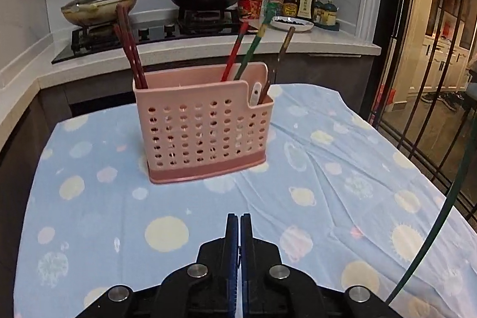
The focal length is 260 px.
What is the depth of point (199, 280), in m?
0.073
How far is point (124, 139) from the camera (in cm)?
43.0
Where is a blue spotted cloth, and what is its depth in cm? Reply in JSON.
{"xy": [93, 217], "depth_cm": 29.7}
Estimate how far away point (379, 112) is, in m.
1.106
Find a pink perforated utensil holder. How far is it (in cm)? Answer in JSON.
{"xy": [203, 129], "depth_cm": 32.6}
